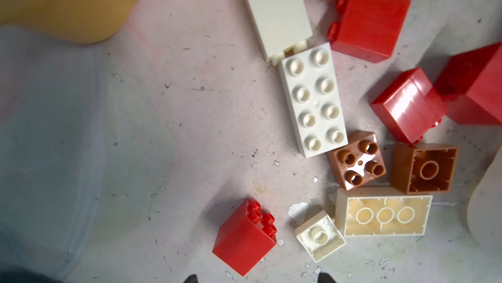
- Is it a move to the right to line the TCP up with the lone red lego @ <244, 242>? (yes/no)
- No.
- How far to go forward till I'm level with the lone red lego @ <244, 242>? Tell me briefly.
- Still 0.042 m.
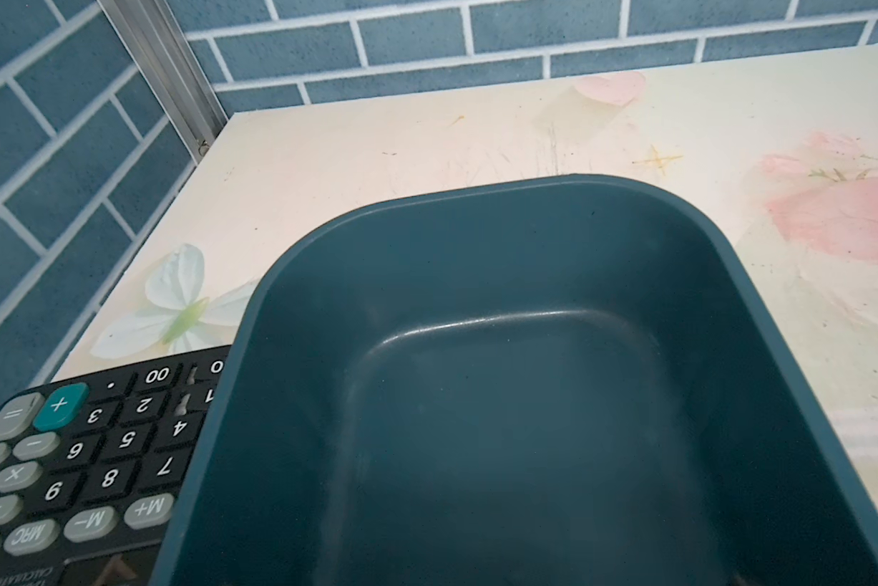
- How far to go forward till I'm level with the teal tub @ <485, 208>? Tell me briefly.
- Still 0.132 m.
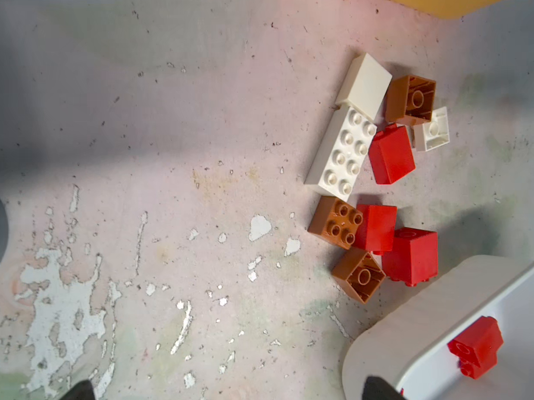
- How far to go forward till I'm level with the white oblong brick @ <339, 156>? Tell me briefly.
- Still 0.161 m.
